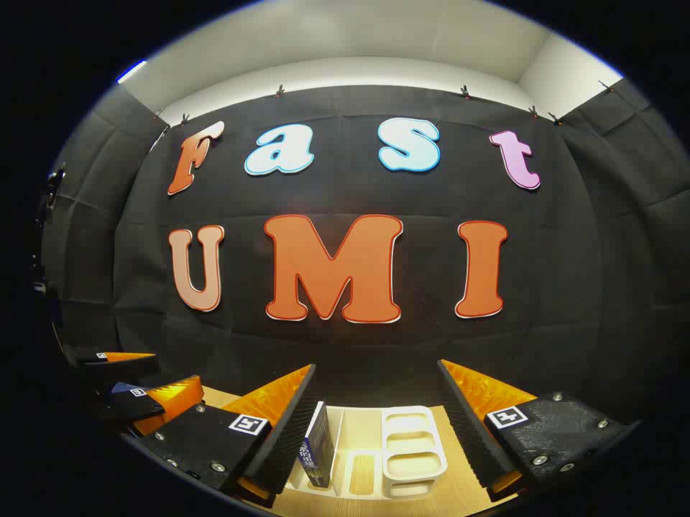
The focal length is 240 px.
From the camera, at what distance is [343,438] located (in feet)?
1.183

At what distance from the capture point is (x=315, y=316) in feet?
1.911

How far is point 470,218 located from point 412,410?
56.0 cm

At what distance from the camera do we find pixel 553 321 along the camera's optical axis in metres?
0.510

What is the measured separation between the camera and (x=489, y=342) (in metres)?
0.539

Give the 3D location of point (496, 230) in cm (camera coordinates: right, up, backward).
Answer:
(42.0, 9.2, -54.0)

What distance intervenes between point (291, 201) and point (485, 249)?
1.811 ft

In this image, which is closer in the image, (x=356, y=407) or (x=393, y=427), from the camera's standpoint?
(x=393, y=427)

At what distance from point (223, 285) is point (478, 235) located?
2.428 feet

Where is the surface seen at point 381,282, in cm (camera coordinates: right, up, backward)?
(9.0, -6.8, -56.6)

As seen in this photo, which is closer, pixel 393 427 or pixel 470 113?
pixel 393 427

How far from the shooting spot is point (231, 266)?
1.996ft

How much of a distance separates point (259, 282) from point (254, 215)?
0.213 m

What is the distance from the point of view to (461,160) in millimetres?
568

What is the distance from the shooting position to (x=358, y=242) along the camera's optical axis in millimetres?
570

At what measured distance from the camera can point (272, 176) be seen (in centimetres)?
61.8

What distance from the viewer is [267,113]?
664mm

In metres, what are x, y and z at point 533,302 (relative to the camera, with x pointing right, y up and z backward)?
(0.579, -0.153, -0.524)

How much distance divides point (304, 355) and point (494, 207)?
72.7 cm

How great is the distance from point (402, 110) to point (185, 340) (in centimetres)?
112.7
